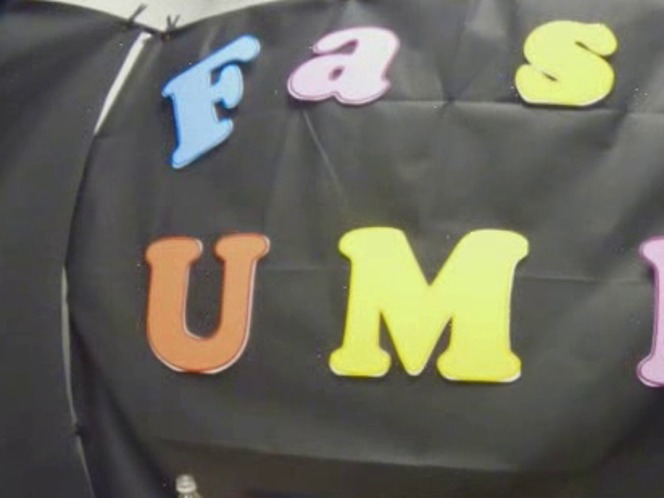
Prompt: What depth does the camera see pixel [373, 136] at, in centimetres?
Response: 102.5

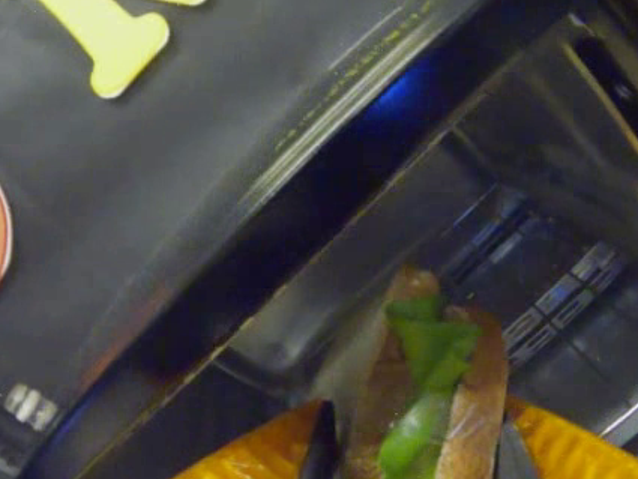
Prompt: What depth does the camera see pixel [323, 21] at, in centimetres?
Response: 45.7

